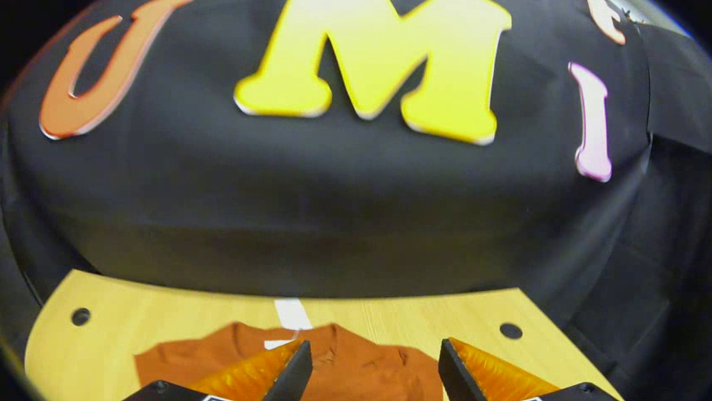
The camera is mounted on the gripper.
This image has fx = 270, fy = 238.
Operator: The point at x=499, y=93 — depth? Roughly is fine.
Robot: 35cm
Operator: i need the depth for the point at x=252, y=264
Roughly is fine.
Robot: 40cm
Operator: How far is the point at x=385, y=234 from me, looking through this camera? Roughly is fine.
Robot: 42cm
